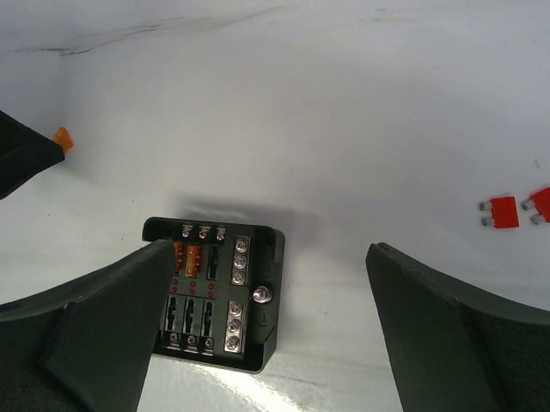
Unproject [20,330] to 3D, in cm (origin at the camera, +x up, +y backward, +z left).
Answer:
(-2.2, -5.9, 4.6)

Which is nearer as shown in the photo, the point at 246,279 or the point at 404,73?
the point at 246,279

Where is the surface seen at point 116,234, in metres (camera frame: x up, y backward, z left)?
(-0.020, -0.256, 0.123)

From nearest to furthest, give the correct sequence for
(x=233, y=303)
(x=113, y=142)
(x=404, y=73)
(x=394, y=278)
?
(x=394, y=278)
(x=233, y=303)
(x=404, y=73)
(x=113, y=142)

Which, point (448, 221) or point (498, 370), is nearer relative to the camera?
point (498, 370)

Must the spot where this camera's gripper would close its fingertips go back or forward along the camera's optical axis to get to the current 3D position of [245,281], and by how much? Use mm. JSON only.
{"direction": "forward", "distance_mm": 57}

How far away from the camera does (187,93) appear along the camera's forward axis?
0.259m

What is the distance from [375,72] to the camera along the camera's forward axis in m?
0.230

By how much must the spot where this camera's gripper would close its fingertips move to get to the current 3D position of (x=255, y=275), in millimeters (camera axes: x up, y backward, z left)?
(-25, -63, 8)

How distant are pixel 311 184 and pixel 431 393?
15.5 cm

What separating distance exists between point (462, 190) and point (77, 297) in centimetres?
21.1

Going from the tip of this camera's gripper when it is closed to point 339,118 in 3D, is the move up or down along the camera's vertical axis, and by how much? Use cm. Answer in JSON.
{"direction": "up", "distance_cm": 7.9}

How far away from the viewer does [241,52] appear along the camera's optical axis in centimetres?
25.3

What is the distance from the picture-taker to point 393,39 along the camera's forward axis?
0.756 ft

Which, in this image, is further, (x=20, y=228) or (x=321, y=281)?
(x=20, y=228)

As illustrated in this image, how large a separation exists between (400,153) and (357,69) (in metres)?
0.067

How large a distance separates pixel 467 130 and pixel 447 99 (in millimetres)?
24

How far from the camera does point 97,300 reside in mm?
84

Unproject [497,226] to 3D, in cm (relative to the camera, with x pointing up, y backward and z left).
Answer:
(-1.1, -20.2, -13.2)

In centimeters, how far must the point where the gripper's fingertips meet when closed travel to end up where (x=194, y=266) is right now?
7.9

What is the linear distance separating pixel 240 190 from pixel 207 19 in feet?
0.461

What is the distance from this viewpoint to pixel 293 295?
0.224 metres

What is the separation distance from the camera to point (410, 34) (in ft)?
0.750

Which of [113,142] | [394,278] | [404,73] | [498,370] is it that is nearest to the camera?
[498,370]

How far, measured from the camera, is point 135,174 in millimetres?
259

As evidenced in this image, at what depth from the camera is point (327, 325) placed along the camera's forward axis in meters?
0.217

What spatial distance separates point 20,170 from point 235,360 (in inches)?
7.77
